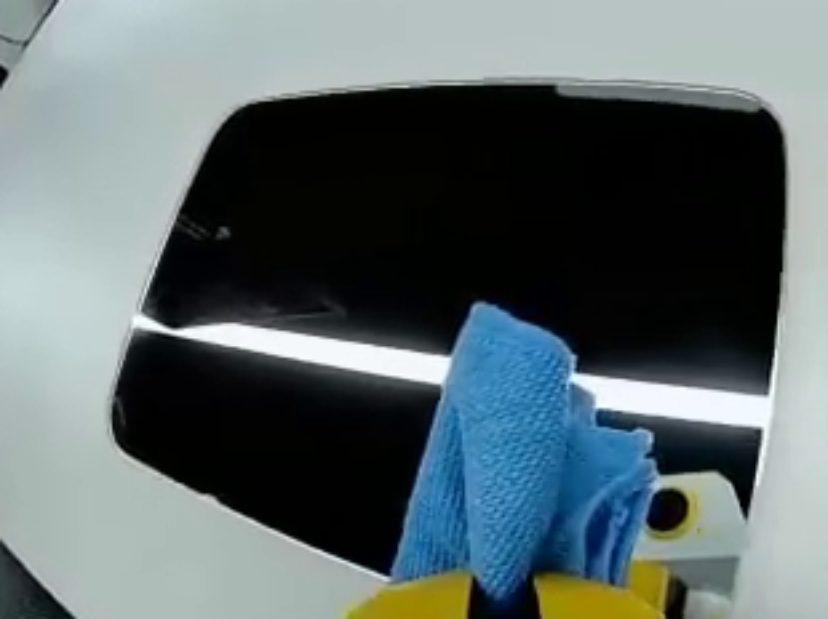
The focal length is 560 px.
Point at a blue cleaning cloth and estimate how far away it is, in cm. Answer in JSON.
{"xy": [527, 489], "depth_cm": 9.6}
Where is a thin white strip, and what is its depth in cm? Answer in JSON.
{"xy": [377, 361], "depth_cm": 15.7}
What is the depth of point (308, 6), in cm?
25.1
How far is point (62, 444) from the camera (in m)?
0.20
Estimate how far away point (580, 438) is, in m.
0.10
